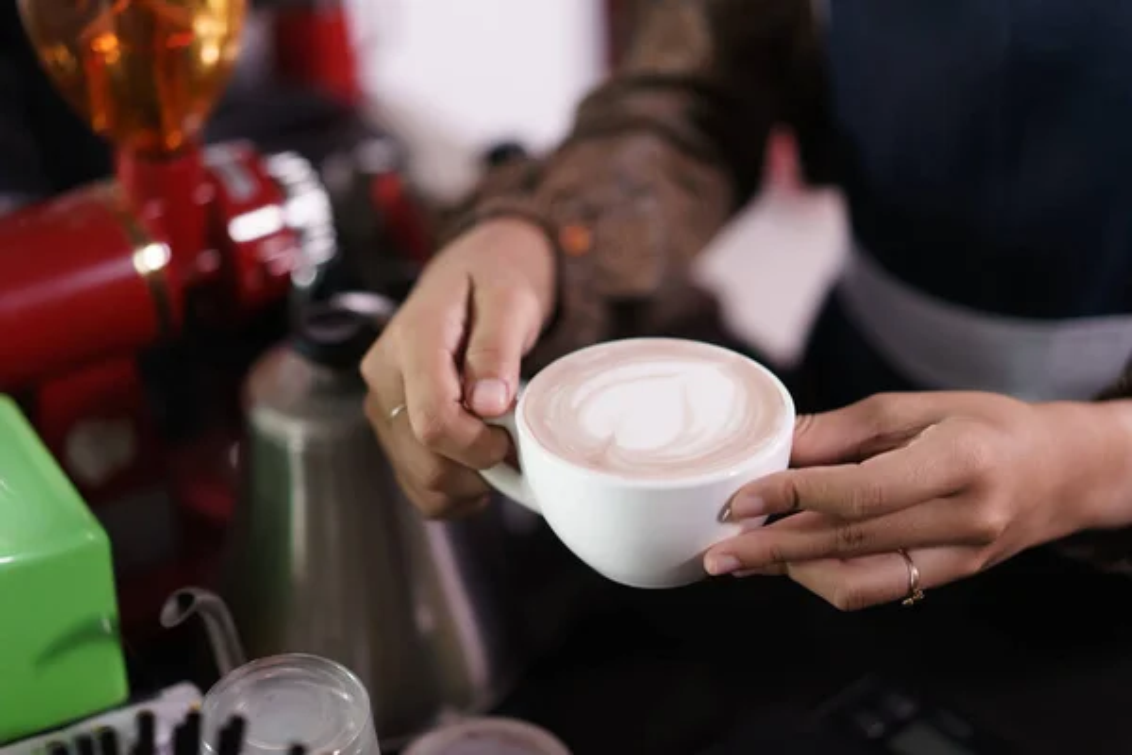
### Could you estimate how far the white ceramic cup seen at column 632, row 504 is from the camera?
around 63.6 cm

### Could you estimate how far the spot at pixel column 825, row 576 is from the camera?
around 68.5 cm

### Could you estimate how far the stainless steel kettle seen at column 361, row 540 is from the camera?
around 75.8 cm

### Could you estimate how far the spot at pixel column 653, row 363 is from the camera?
around 70.8 cm

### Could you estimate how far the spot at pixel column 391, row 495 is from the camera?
around 76.5 cm

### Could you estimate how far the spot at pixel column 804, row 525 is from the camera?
around 67.2 cm

